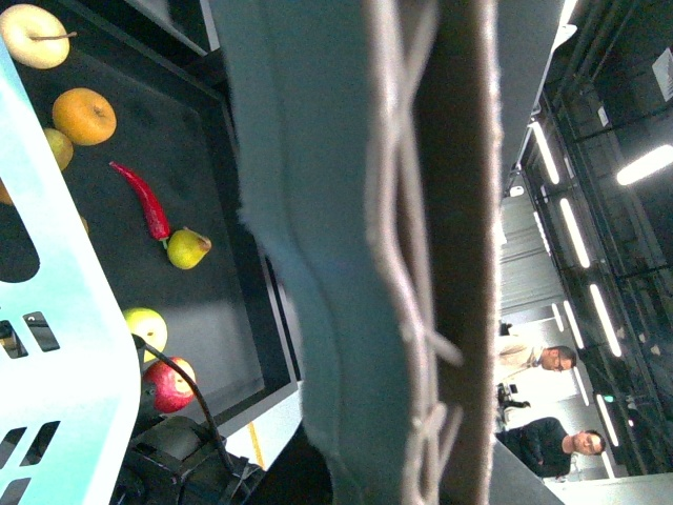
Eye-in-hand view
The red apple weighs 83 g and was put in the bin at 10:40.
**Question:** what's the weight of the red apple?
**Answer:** The red apple weighs 83 g.

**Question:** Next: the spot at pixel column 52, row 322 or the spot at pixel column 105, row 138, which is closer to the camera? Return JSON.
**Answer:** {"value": "spot at pixel column 52, row 322"}

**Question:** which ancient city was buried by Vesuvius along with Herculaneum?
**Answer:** Pompeii

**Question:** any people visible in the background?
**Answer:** Yes, there are people visible in the background.

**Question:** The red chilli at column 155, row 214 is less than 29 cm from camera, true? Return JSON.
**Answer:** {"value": false}

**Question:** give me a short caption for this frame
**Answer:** A wrist-camera view of a dark bin of fruit, with a blue-grey fabric item with cords close to the lens and people in the background.

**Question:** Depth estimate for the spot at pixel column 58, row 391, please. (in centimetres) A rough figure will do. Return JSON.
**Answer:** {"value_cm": 22}

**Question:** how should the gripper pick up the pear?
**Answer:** Gently, with light force to avoid bruising.

